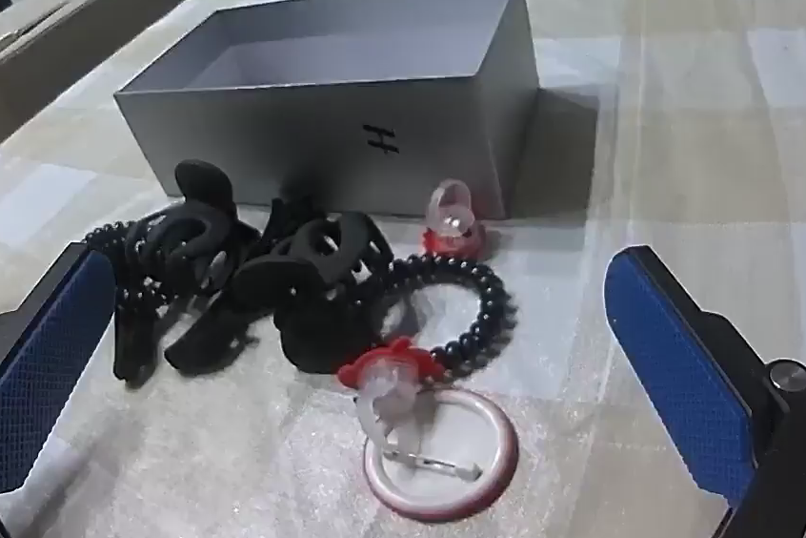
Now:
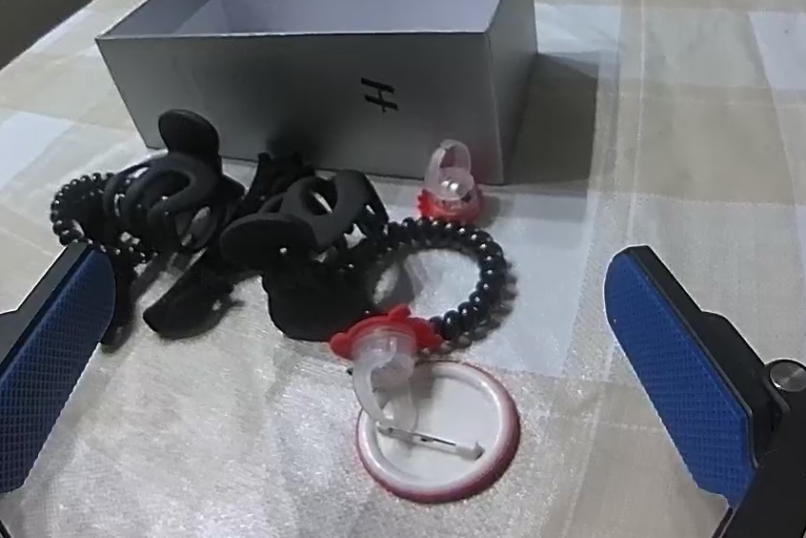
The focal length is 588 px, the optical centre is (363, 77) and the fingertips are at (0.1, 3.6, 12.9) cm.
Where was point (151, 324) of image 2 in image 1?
[171, 362]
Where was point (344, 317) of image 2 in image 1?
[351, 350]
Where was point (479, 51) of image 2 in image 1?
[471, 94]
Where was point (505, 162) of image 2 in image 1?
[505, 197]
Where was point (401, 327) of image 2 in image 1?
[403, 357]
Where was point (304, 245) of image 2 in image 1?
[312, 284]
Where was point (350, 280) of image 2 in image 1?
[357, 316]
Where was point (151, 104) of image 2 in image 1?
[167, 155]
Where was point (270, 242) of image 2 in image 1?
[280, 282]
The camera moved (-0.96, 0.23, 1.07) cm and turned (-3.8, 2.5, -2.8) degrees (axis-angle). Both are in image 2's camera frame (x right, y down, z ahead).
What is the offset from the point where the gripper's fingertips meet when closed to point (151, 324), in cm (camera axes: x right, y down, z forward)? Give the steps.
In image 1: (171, 362)
Lens distortion: too large to triangulate
Estimated depth: about 17.7 cm
Right of the camera: about -7.2 cm
Down from the camera: about 8.4 cm
Offset = (right, down, depth) - fingertips = (-7.2, 8.4, 17.7) - (0.1, 3.6, 12.9) = (-7.3, 4.8, 4.8) cm
Between the fingers? no
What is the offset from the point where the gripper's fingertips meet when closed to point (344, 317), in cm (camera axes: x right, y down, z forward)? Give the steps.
In image 1: (351, 350)
Lens distortion: large, but it has little effect on this depth
Without the rotation = (351, 350) rotated by (3.8, -2.5, 2.8) degrees = (314, 303)
Disparity in x = 314 - 344 = -30 px
Pixels from centre = 314 - 363 = -49 px
Depth = (focal length * move right - pixels from centre * move ahead) / disparity = (588 * (-0.96) - (-49) * 1.07) / (-30) = (-564.48 - (-52.43)) / (-30) = -512.05 / (-30) = 17.1 cm
Right of the camera: about -0.6 cm
Down from the camera: about 7.4 cm
Offset = (right, down, depth) - fingertips = (-0.6, 7.4, 17.1) - (0.1, 3.6, 12.9) = (-0.7, 3.8, 4.2) cm
Between the fingers? no
